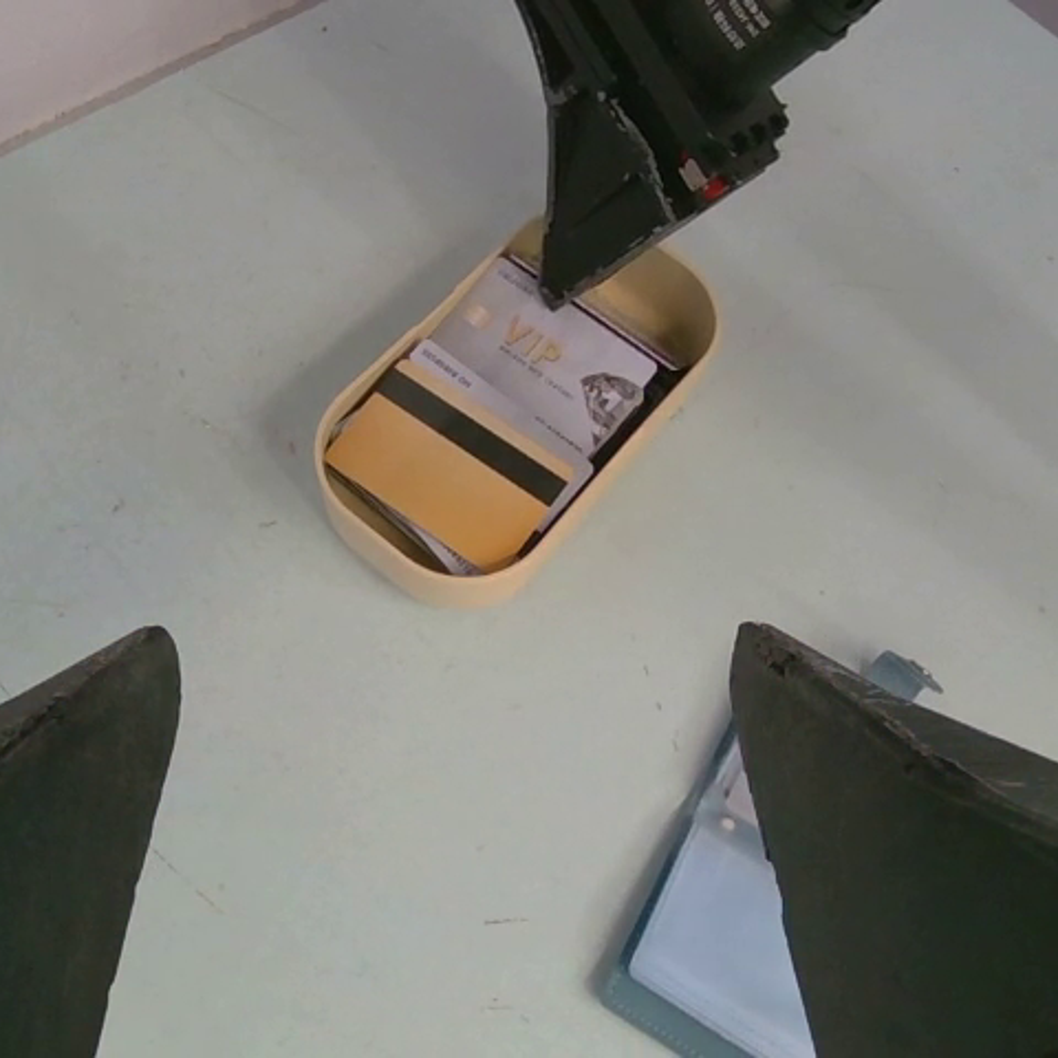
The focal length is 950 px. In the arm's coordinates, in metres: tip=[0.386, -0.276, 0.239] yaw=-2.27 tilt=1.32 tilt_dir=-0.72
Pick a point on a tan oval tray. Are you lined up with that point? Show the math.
Tan oval tray: pixel (655, 298)
Going straight down, the gripper lands at: (416, 833)
Error right in the picture: about 0.104 m
Error up in the picture: about 0.231 m
Picture right, in the arm's axes = (cos(yaw), sin(yaw)) = (cos(-2.27), sin(-2.27)) = (-0.644, -0.765)
Picture up, in the arm's axes = (-sin(yaw), cos(yaw)) = (0.765, -0.644)
Move = error right * picture right + error up * picture up = 0.104 * (-0.644, -0.765) + 0.231 * (0.765, -0.644) = (0.110, -0.228) m
New position = tip + move = (0.386, -0.276) + (0.110, -0.228) = (0.496, -0.504) m
Distance to move = sqrt(0.110^2 + (-0.228)^2) = 0.253 m
Lined up (within 0.02 m)? 0.253 >= 0.02, so no
